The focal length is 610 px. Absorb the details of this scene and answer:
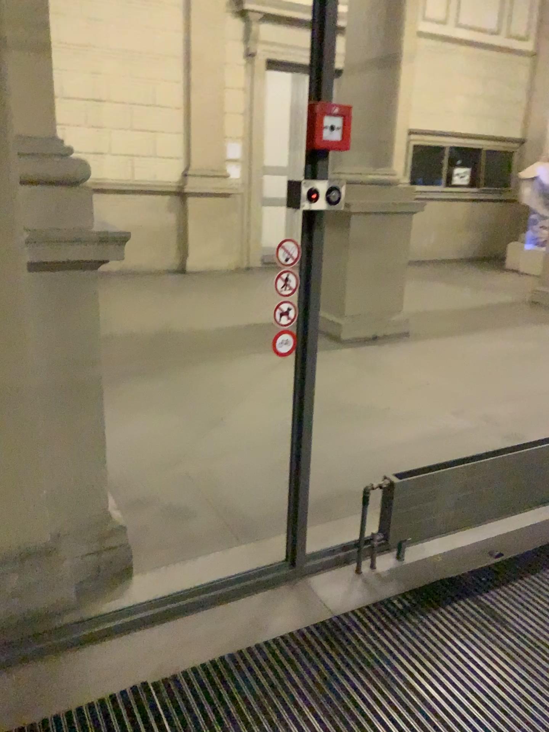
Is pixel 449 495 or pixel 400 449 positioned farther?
pixel 400 449

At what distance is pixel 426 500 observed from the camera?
249 cm

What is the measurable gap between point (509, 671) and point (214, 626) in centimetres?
98

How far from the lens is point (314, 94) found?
1877 millimetres

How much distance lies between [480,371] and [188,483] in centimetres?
290

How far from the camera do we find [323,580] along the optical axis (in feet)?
7.77

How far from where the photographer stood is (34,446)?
2.07 meters

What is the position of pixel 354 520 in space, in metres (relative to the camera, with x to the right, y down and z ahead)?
(0.38, 0.75, 2.82)

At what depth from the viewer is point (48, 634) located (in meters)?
2.01

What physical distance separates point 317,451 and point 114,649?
1.70m

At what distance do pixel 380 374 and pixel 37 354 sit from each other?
3352 millimetres

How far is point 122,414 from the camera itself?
3902mm

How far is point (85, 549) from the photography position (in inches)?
88.4

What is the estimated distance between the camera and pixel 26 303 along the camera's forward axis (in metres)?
1.93

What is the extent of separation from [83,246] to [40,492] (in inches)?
34.2

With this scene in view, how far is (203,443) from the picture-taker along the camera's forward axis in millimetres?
3564

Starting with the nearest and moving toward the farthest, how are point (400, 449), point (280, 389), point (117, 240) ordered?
point (117, 240)
point (400, 449)
point (280, 389)

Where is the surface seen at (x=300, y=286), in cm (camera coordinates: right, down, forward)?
(9, -25, 208)

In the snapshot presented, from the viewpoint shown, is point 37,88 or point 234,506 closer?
point 37,88

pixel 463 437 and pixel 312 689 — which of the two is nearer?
pixel 312 689

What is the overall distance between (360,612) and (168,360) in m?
3.16

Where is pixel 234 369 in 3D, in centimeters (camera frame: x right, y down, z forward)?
(-31, 9, 487)

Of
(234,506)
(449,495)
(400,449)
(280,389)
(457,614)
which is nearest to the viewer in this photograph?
(457,614)
